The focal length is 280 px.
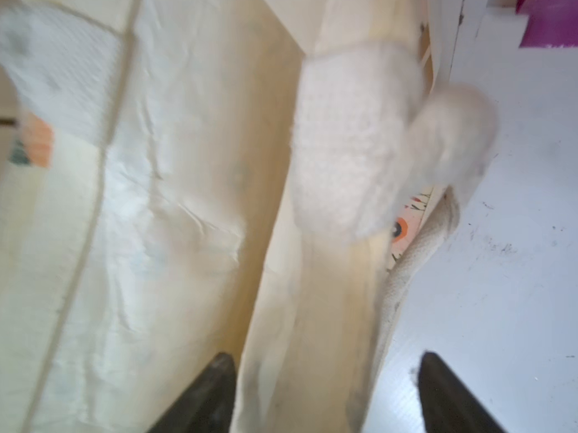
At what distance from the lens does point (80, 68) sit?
11.1 centimetres

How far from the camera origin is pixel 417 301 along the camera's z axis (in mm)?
286

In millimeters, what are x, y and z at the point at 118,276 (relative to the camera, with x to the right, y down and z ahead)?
(-75, 25, 138)

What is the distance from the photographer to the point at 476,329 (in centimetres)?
26.0

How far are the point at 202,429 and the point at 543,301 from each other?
30.8 centimetres

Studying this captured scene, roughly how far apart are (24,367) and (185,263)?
68 mm

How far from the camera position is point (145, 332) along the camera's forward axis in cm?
14.5

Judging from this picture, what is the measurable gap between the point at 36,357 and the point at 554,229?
0.371 metres

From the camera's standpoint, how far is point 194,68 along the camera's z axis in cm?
12.4

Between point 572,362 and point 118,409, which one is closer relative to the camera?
point 118,409

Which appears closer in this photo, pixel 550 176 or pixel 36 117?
pixel 36 117

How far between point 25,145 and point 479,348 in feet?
1.168

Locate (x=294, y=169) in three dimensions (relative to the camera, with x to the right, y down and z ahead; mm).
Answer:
(2, -11, 72)

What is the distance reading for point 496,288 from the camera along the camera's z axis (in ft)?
0.830

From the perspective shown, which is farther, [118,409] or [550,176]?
[550,176]

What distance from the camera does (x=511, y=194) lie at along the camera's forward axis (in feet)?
0.816

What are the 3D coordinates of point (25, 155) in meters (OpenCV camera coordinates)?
(-0.102, -0.023, 0.125)

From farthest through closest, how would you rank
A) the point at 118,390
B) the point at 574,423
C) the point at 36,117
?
1. the point at 574,423
2. the point at 118,390
3. the point at 36,117

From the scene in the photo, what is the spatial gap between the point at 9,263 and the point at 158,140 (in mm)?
73

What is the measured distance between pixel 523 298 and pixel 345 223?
29.0 cm

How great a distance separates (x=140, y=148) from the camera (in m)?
0.127

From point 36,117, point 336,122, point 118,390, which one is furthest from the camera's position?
point 118,390

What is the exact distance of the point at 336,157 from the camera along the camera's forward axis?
0.061 meters
